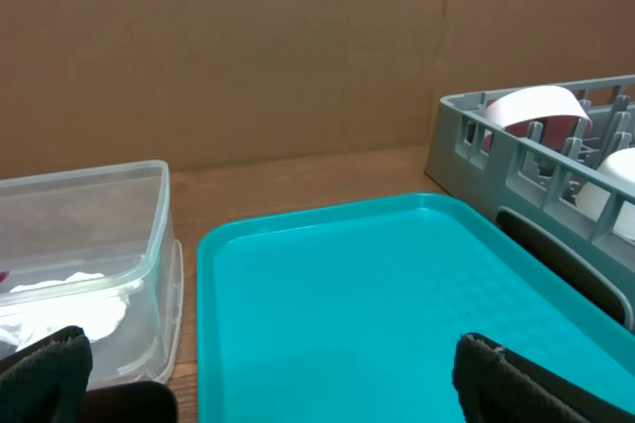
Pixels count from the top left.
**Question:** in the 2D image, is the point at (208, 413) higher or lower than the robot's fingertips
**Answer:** Lower

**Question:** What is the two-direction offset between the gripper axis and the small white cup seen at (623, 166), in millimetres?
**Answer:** Right by 289 millimeters, down by 31 millimeters

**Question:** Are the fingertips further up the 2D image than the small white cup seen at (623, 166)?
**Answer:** No

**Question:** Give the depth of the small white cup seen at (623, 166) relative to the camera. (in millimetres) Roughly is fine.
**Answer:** 312 millimeters

